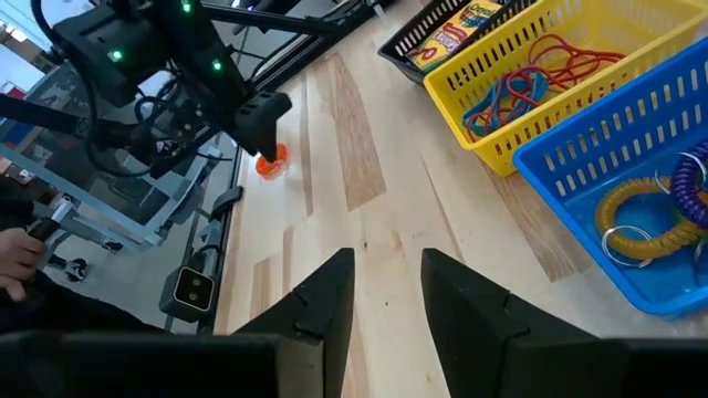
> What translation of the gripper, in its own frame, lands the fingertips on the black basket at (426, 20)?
6.9 cm to the right, 10.5 cm up, 35.9 cm forward
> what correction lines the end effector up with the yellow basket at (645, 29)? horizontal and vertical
19.0 cm to the right, 8.0 cm up
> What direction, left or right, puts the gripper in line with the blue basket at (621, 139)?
Right
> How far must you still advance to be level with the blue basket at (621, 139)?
Around 12.2 cm
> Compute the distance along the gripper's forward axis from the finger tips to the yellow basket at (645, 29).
Around 17.9 cm
